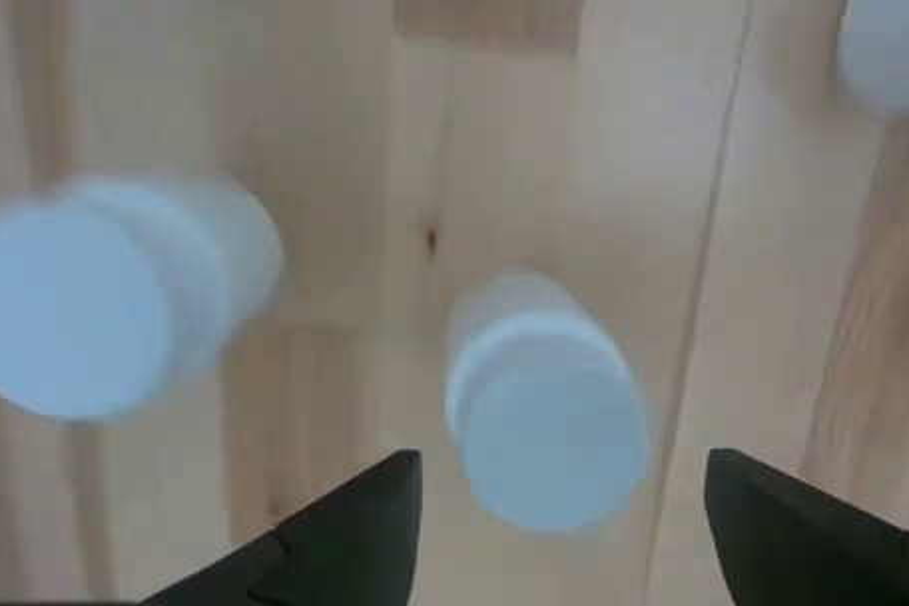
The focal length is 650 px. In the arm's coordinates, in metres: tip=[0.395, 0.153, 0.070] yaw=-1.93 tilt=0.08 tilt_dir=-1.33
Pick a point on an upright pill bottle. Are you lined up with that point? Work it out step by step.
Upright pill bottle: pixel (545, 407)
Where the gripper would land: (560, 448)
Gap right in the picture: about -0.003 m
Gap up in the picture: about 0.008 m
Picture right, in the arm's axes = (cos(yaw), sin(yaw)) = (cos(-1.93), sin(-1.93)) = (-0.352, -0.936)
Picture up, in the arm's axes = (-sin(yaw), cos(yaw)) = (0.936, -0.352)
Move = gap right * picture right + gap up * picture up = -0.003 * (-0.352, -0.936) + 0.008 * (0.936, -0.352) = (0.009, 0.000) m
Goal = tip + move = (0.395, 0.153) + (0.009, 0.000) = (0.404, 0.153) m
Length of the move = sqrt(0.009^2 + 0.000^2) = 0.009 m
Lined up (within 0.02 m)? 0.009 < 0.02, so yes
